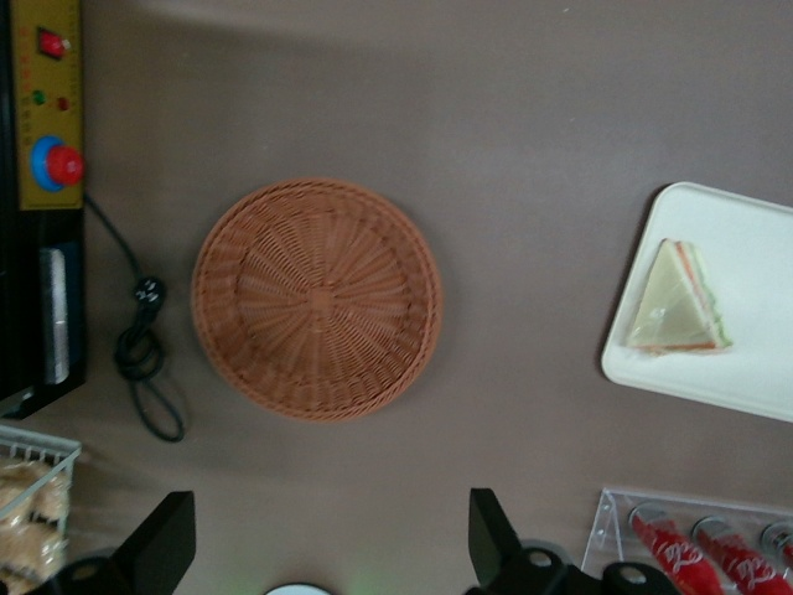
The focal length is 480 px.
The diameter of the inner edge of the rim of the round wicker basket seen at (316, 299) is 27.4 centimetres.
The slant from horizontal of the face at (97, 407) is 0 deg.
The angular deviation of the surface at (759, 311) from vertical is 90 deg.
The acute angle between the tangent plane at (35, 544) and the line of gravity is 67 deg.
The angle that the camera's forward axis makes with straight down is 12 deg.
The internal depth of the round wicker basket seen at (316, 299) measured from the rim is 4.4 centimetres.
